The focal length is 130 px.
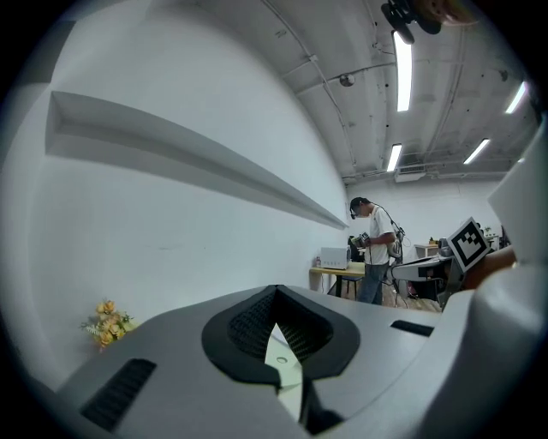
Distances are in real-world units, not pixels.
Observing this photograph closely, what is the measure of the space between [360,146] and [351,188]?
2.081 m

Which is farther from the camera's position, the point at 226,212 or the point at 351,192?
the point at 351,192

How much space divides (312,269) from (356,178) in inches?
158.15

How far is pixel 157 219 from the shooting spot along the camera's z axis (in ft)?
1.327

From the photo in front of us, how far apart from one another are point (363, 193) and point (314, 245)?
3945mm

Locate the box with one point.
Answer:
[282,364]

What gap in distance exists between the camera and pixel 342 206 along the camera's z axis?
3183mm

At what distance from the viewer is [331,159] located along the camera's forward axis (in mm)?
2754

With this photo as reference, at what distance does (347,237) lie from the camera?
4.258 m

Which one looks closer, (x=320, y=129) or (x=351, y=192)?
(x=320, y=129)

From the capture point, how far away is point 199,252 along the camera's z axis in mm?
536

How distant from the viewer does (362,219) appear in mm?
4087

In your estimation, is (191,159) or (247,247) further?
(247,247)

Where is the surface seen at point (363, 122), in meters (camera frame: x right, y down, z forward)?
(1.830, -2.019, 1.979)

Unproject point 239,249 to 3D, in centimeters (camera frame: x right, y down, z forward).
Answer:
(-20.5, 17.4, 71.9)

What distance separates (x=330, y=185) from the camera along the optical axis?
2.175 metres

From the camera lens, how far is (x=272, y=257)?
949mm

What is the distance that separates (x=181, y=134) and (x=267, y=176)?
526 mm
